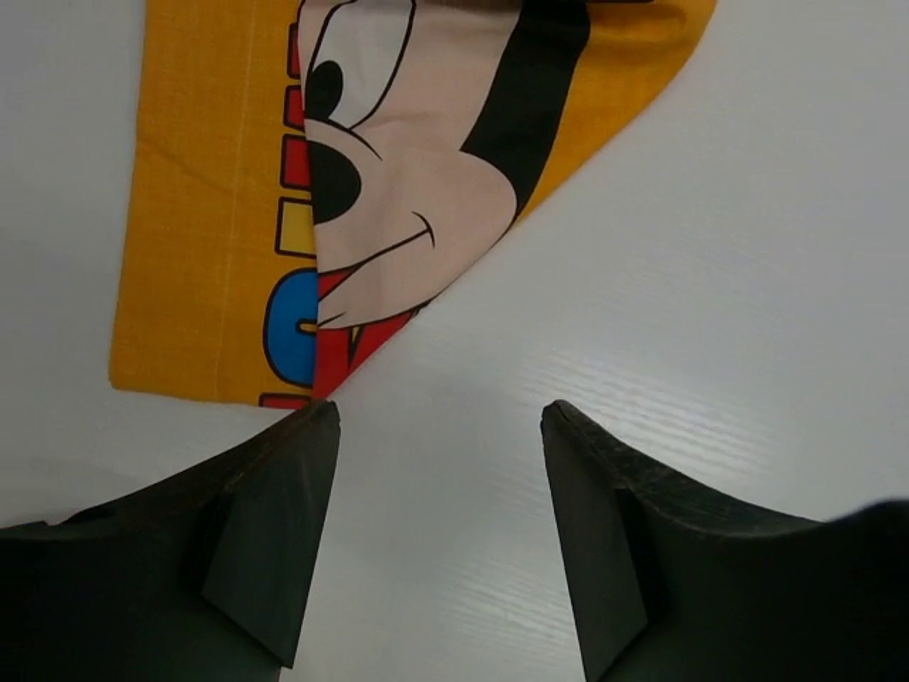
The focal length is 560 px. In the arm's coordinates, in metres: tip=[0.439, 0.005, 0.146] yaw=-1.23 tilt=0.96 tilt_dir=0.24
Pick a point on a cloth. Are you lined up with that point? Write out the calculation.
Cloth: pixel (338, 152)
Spot straight below the gripper: (409, 398)
Gap right in the picture ≈ -0.034 m
Gap up in the picture ≈ 0.117 m
Picture right, in the arm's axes = (cos(yaw), sin(yaw)) = (cos(-1.23), sin(-1.23)) = (0.334, -0.942)
Picture up, in the arm's axes = (-sin(yaw), cos(yaw)) = (0.942, 0.334)
Move = gap right × picture right + gap up × picture up = -0.034 × (0.334, -0.942) + 0.117 × (0.942, 0.334) = (0.099, 0.071) m
New position = tip + move = (0.439, 0.005) + (0.099, 0.071) = (0.538, 0.076) m
Distance to move = √(0.099² + 0.071²) = 0.122 m
Lined up (within 0.02 m)? 0.122 ≥ 0.02, so no
